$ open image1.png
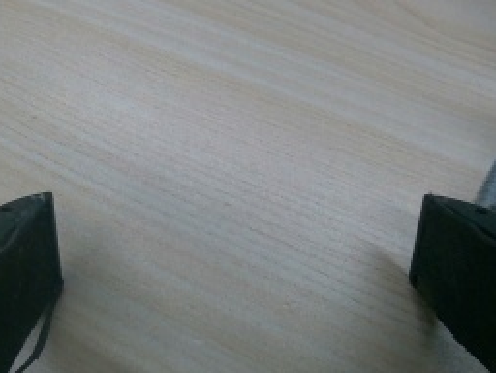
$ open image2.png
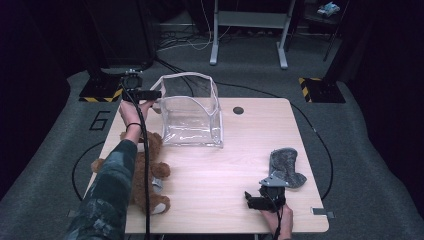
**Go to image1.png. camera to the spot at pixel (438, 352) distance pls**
approximately 101 millimeters

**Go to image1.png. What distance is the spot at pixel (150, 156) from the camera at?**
approximately 116 millimeters

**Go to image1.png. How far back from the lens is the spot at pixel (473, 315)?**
approximately 75 millimeters

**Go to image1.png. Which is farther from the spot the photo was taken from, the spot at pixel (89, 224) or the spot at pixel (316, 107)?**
the spot at pixel (316, 107)

